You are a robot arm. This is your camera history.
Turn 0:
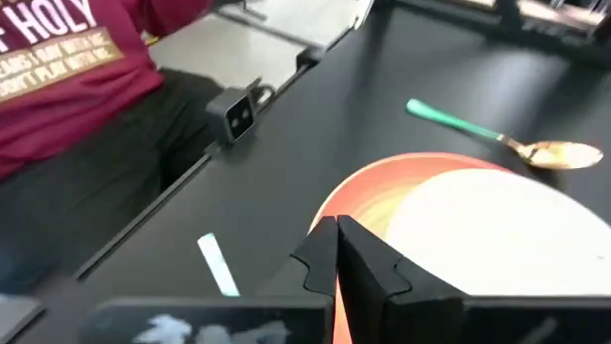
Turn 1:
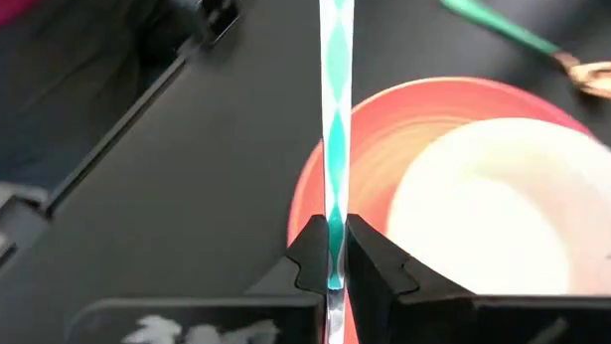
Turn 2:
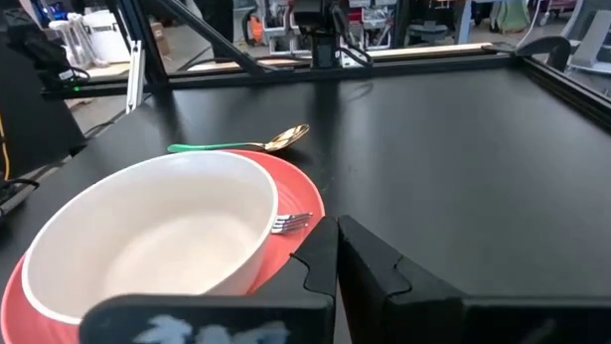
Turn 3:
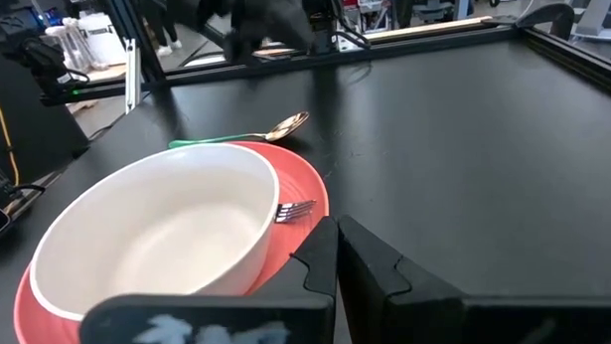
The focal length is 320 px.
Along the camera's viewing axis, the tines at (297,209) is 29.9 cm out.
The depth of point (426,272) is 6.6 cm.
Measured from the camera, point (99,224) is 25.6 cm away.
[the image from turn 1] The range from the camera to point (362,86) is 28.0 cm.
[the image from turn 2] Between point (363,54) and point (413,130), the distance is 27.5 cm.
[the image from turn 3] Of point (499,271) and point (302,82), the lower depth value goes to point (499,271).
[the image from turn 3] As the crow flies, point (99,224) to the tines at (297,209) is 16.4 cm.
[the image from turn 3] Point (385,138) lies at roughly 39.4 cm from the camera.
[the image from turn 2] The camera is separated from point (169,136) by 49.4 cm.
